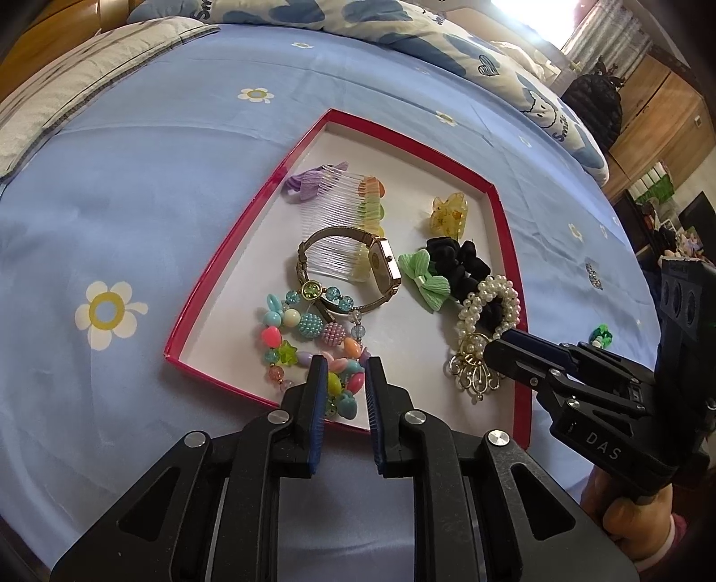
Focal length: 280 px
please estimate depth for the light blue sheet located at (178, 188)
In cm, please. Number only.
17.5
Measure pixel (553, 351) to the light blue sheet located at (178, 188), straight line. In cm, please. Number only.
29.1
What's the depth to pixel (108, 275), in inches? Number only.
5.0
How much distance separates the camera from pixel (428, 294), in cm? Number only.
18.7
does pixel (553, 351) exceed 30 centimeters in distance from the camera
no
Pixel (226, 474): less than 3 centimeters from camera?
no
